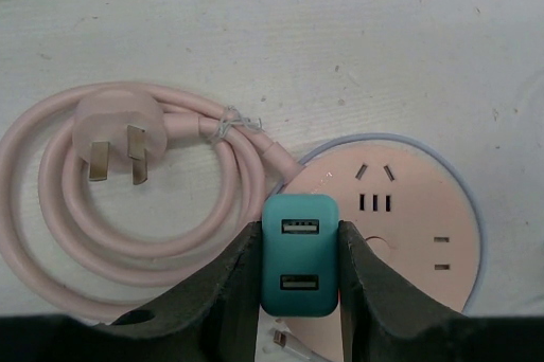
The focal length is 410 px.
Question: A tight bounding box around the teal corded plug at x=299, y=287 must grow to also include the round pink socket. Which side edge has to be pushed outward, the right or left one?
Answer: Right

Question: If the image is revealed gradually from the bottom up, which of the teal corded plug or the round pink socket appears first?
Answer: The teal corded plug

Question: To give the round pink socket more sideways clearance from the teal corded plug, which way should the round pink socket be slid in the image, right or left?
Answer: Right

